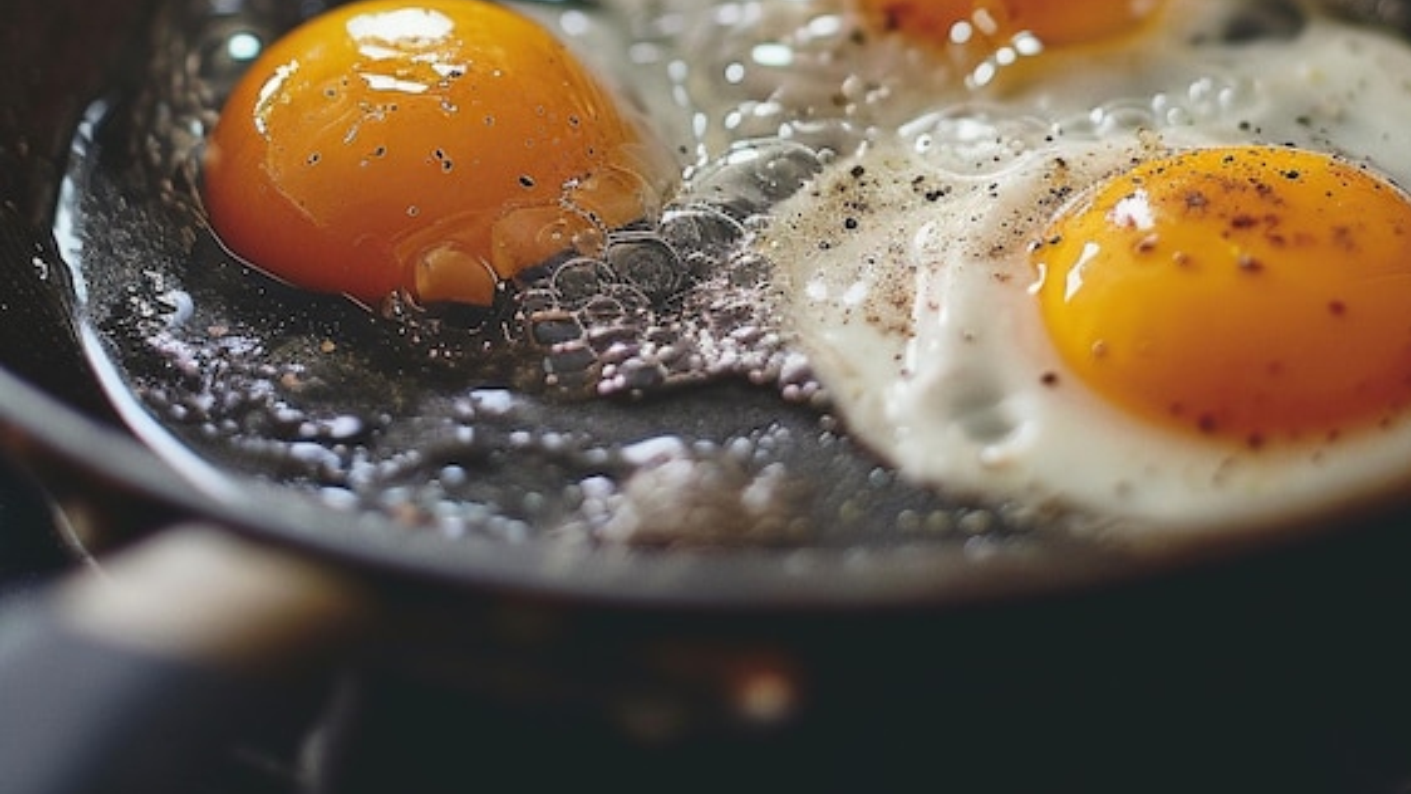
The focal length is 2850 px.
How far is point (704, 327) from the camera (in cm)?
28.0
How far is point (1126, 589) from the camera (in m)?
0.215
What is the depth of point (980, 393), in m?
0.268
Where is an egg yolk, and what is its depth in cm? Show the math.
Location: (420, 149)
Edge pixels: (204, 164), (646, 139)
Size in the image = sqrt((646 - 204)**2 + (164 - 139)**2) = 443 px
Physical size ~ 4.5 cm
Distance from the camera = focal length * physical size / size in the image = 2850 * 4.5 / 443 = 29.0 cm
